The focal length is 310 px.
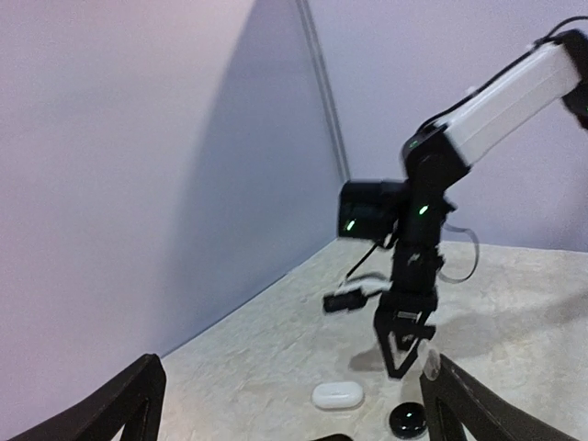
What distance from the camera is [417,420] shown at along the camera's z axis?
291 millimetres

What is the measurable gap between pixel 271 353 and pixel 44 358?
0.41m

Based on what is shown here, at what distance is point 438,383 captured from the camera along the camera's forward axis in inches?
3.34

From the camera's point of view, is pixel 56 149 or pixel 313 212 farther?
pixel 313 212

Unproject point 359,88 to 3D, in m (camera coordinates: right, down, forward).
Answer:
(0.185, -0.344, 0.787)

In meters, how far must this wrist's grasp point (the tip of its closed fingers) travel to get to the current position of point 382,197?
0.26

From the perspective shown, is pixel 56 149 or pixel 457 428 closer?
pixel 457 428

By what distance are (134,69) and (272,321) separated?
21.64 inches

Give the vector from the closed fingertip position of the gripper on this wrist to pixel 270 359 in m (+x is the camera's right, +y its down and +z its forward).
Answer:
(-0.035, 0.186, 0.389)

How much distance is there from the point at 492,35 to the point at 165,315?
2.940 ft

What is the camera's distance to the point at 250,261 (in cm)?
70.4

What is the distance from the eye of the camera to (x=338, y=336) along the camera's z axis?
49.8 centimetres

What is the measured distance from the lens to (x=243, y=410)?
15.24 inches

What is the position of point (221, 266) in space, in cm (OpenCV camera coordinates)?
(-14.8, 10.9, 65.3)

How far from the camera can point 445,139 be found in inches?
10.95

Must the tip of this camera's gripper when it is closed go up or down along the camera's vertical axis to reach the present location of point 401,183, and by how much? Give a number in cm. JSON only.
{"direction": "up", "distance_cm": 8.8}

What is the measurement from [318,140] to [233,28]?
1.235 feet

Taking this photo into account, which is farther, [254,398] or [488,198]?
[488,198]

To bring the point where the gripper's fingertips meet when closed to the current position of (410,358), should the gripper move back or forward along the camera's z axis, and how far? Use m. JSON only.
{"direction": "forward", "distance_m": 0.215}

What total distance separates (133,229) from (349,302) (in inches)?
15.49

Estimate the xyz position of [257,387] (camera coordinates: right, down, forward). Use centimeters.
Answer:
(-5.1, 26.2, 42.8)

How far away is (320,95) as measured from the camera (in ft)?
2.79

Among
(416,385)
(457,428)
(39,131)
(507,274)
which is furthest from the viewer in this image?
(507,274)

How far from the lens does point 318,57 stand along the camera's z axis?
819mm

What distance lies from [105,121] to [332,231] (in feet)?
2.17

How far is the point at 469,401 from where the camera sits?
0.216 feet

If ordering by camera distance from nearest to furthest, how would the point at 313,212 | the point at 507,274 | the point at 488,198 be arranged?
the point at 507,274
the point at 488,198
the point at 313,212
